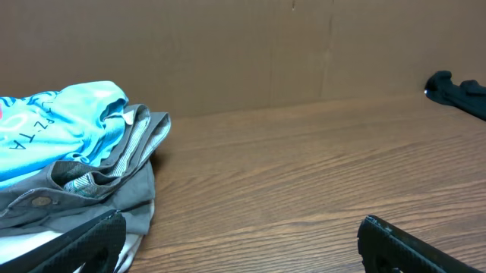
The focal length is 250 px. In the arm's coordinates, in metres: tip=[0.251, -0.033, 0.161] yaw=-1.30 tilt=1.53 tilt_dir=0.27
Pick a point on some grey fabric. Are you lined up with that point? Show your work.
Grey fabric: at (39, 205)
Spot straight below the gripper: below the picture
Gap right in the picture ≈ -0.199 m
Gap up in the picture ≈ 0.108 m
Picture right, in the arm's axes = (cos(yaw), sin(yaw)) = (cos(-1.30), sin(-1.30)) = (0.267, -0.964)
Picture up, in the arm's axes = (-sin(yaw), cos(yaw)) = (0.964, 0.267)
Move = gap right × picture right + gap up × picture up = -0.199 × (0.267, -0.964) + 0.108 × (0.964, 0.267) = (0.051, 0.221) m
New position = tip + move = (0.251, -0.033) + (0.051, 0.221) = (0.302, 0.188) m
Length of the move = √(0.051² + 0.221²) = 0.227 m
Lined up (within 0.02 m)? 0.227 ≥ 0.02, so no
